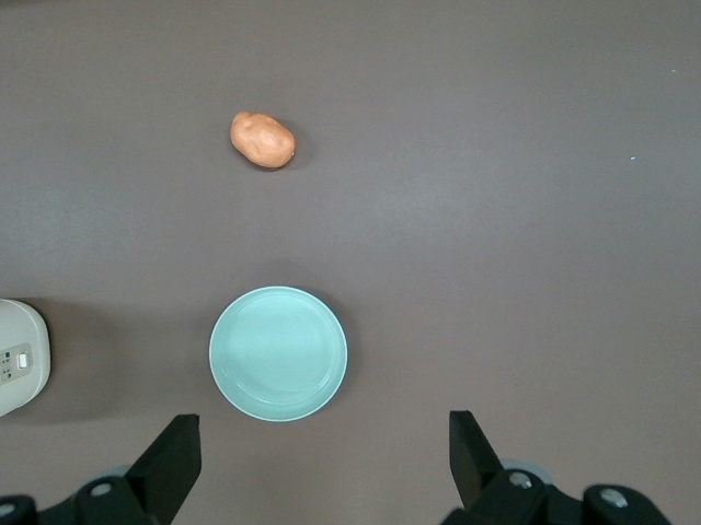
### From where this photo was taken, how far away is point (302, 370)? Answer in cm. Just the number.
62.7

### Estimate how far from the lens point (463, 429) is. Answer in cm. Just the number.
12.0

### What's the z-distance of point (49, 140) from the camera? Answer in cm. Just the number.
61.6

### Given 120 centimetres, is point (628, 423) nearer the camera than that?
Yep

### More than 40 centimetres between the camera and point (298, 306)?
Yep

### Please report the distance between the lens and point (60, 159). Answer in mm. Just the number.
617

